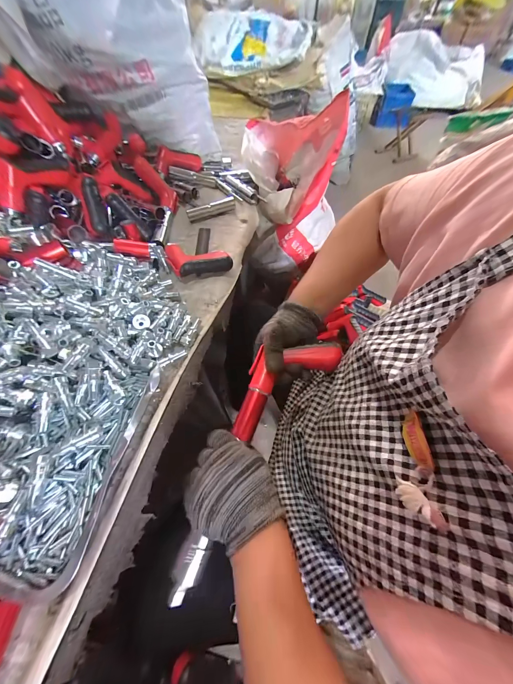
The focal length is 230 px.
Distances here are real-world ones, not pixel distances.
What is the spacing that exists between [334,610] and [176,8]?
3.977ft

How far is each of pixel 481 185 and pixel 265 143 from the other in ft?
2.419

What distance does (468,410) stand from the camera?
13.6cm

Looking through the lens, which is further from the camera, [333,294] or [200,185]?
[200,185]

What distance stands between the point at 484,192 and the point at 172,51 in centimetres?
80.1

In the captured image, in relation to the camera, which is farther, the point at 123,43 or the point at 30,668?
the point at 123,43

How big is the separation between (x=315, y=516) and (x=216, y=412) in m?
0.672

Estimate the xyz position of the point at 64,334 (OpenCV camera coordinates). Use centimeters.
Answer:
(-26.4, -0.9, 33.0)

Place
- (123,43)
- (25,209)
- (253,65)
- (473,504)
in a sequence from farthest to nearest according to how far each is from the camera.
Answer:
1. (253,65)
2. (123,43)
3. (25,209)
4. (473,504)

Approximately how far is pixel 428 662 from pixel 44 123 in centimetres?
87.3

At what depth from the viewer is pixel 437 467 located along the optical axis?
0.152 m

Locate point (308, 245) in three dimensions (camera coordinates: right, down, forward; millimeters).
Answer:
(175, -318, 770)

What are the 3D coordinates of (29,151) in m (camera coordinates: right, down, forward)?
(-0.400, -0.336, 0.426)

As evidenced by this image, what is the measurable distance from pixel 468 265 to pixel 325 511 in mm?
255

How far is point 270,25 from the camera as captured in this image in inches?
47.58

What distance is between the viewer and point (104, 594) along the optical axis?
0.855ft

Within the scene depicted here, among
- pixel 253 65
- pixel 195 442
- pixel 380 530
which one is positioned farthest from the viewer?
pixel 253 65

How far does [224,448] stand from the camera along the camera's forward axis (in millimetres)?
251

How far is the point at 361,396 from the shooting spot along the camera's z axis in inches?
9.26

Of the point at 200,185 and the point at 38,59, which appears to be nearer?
the point at 38,59

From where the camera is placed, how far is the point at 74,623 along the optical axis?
232 millimetres

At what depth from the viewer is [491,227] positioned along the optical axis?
168mm

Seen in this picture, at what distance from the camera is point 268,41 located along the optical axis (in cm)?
118.4
